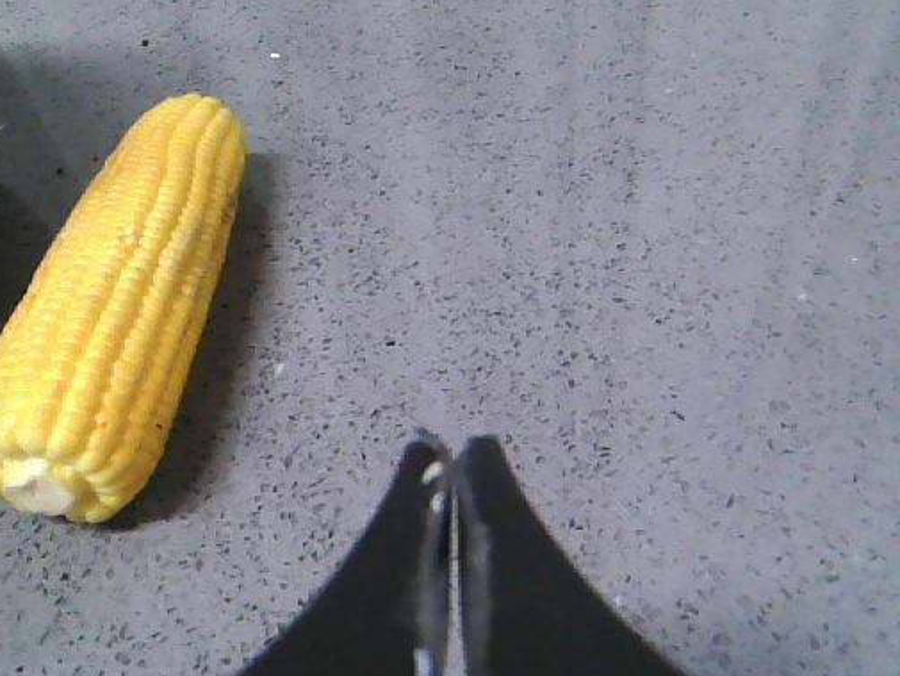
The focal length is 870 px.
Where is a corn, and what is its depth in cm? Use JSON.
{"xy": [77, 393], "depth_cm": 21.7}
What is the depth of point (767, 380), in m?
0.257
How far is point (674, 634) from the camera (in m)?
0.208
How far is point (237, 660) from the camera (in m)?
0.211
